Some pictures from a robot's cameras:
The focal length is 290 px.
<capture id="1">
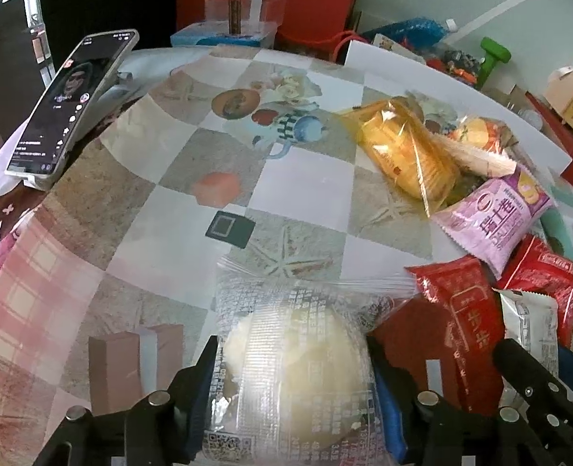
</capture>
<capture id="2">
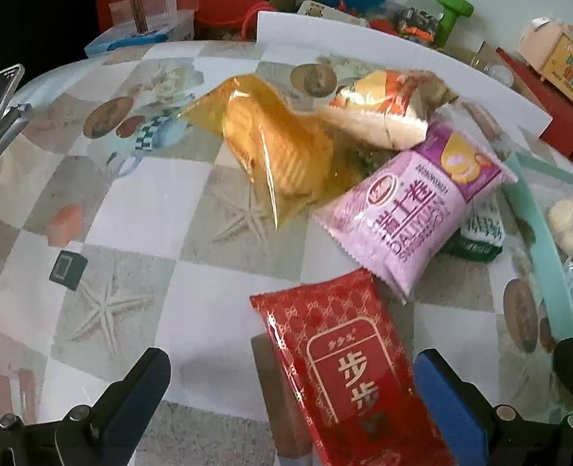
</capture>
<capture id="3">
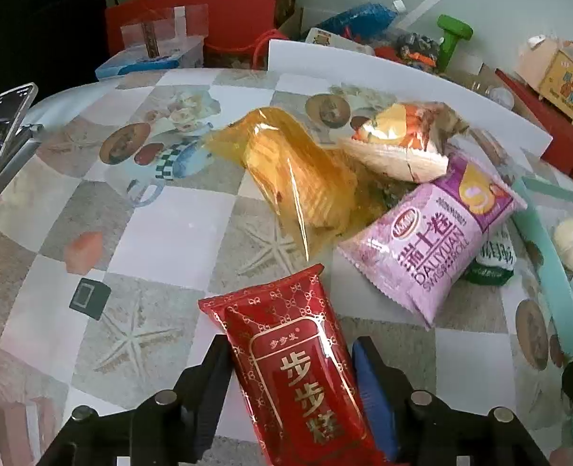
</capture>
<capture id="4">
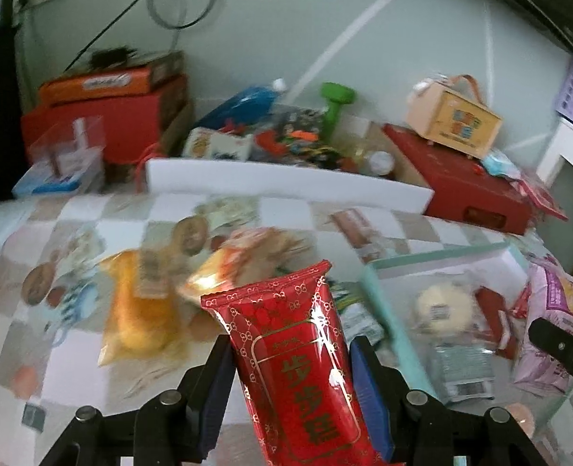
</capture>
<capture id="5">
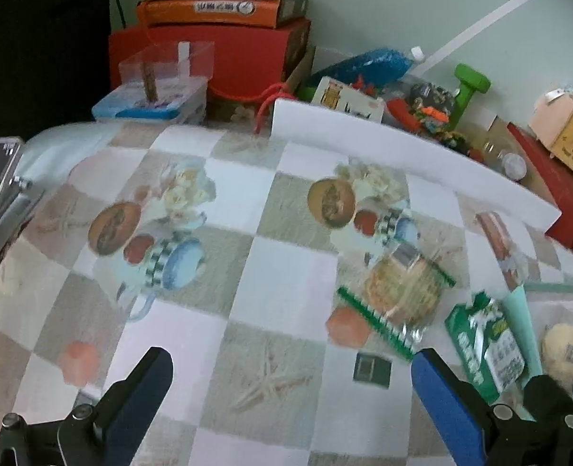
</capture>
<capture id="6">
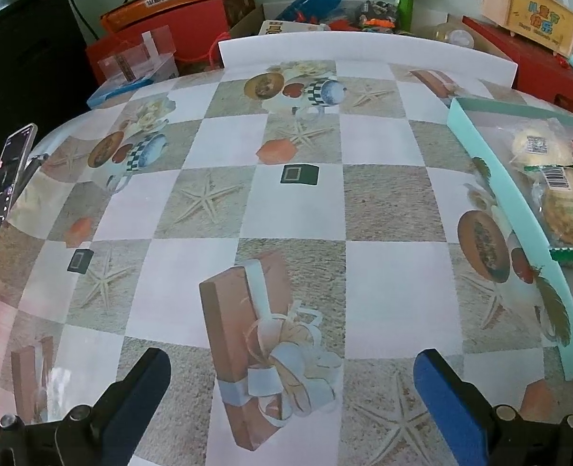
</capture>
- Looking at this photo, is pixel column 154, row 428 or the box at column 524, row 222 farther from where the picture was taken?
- the box at column 524, row 222
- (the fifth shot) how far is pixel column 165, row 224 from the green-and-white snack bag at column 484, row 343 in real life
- approx. 9.5 inches
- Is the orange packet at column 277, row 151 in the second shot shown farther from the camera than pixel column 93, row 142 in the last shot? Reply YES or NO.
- NO
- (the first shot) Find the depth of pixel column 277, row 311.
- approx. 3.8 inches
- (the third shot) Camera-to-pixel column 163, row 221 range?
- approx. 6.4 inches
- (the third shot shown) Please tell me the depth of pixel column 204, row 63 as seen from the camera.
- approx. 16.2 inches
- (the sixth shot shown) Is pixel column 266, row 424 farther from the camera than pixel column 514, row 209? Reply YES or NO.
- NO
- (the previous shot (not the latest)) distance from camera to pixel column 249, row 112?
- approx. 16.8 inches
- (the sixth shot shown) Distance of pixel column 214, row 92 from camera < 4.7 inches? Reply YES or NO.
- NO
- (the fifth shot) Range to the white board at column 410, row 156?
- approx. 11.5 inches
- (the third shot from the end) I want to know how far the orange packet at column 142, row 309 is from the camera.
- approx. 7.0 inches
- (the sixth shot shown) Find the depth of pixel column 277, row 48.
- approx. 12.6 inches
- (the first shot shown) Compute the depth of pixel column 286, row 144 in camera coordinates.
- approx. 8.4 inches
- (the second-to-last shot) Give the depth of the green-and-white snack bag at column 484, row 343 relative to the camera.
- approx. 6.0 inches
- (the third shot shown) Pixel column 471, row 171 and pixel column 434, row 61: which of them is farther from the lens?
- pixel column 434, row 61
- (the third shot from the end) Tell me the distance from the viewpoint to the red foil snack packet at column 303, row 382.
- approx. 4.1 inches
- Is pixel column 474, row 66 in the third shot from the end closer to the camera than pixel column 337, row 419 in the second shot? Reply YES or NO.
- NO
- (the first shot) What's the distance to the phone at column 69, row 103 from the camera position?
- approx. 7.0 inches
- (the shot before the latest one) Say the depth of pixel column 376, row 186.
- approx. 10.1 inches
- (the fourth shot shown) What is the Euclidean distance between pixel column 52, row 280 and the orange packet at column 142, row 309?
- approx. 5.4 inches
